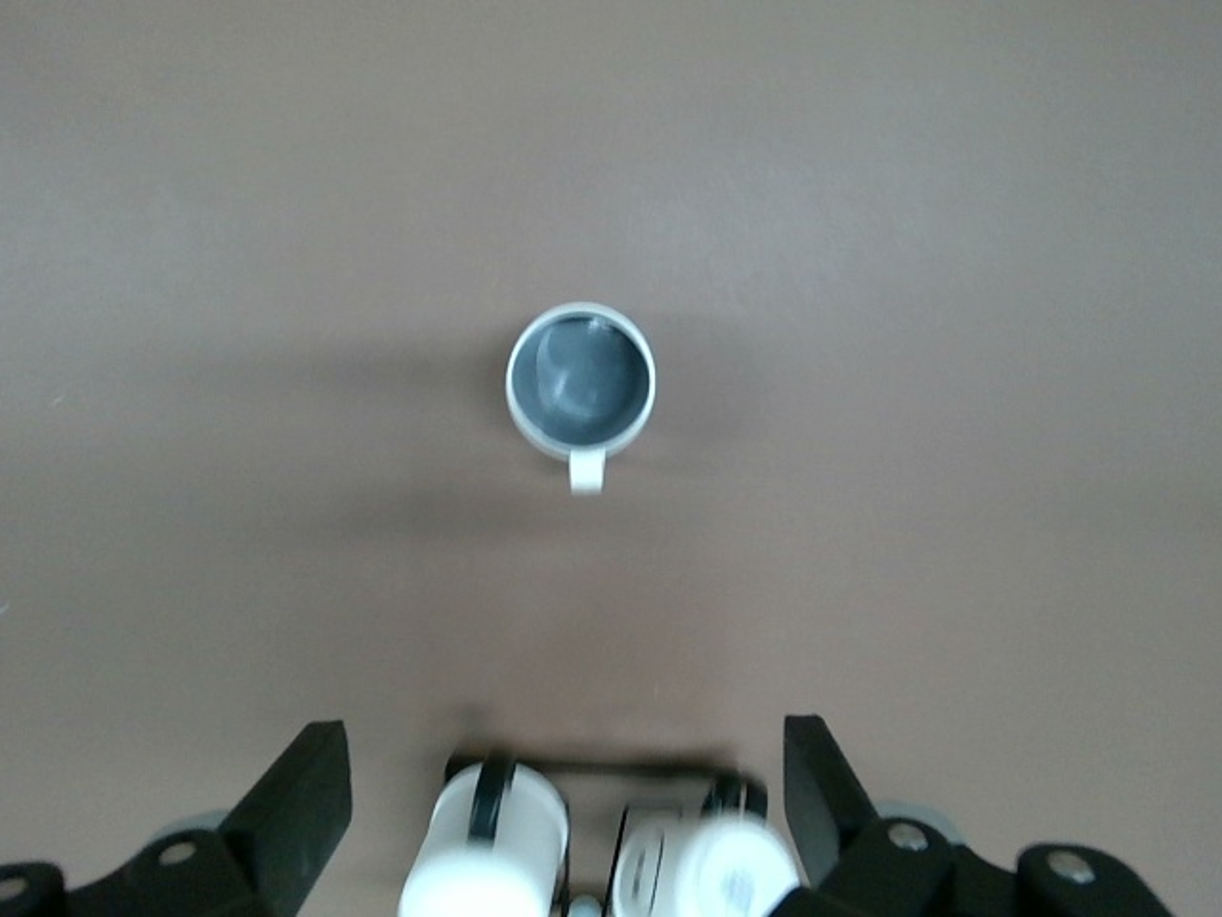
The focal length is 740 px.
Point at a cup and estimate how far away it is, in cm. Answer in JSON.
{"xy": [579, 377], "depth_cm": 49.2}
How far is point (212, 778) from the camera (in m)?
0.579
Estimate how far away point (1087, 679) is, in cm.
54.3
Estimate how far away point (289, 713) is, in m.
0.565
